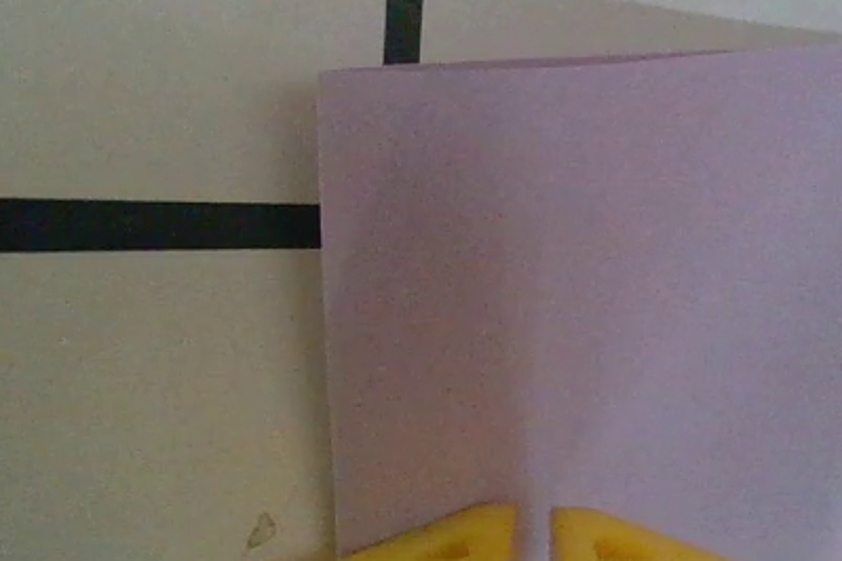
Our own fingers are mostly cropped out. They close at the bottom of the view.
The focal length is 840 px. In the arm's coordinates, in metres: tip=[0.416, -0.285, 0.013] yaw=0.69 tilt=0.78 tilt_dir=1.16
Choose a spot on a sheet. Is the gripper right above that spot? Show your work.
Sheet: at (596, 279)
Going straight down, the gripper lands at: (512, 535)
Error right in the picture ~ 0.010 m
Error up in the picture ~ 0.029 m
Picture right, in the arm's axes = (cos(yaw), sin(yaw)) = (cos(0.69), sin(0.69)) = (0.771, 0.637)
Picture up, in the arm's axes = (-sin(yaw), cos(yaw)) = (-0.637, 0.771)
Move = error right * picture right + error up * picture up = 0.010 * (0.771, 0.637) + 0.029 * (-0.637, 0.771) = (-0.011, 0.029) m
Goal = tip + move = (0.416, -0.285) + (-0.011, 0.029) = (0.405, -0.256) m
Length of the move = sqrt((-0.011)**2 + 0.029**2) = 0.031 m
Lined up (within 0.02 m)? 0.031 >= 0.02, so no
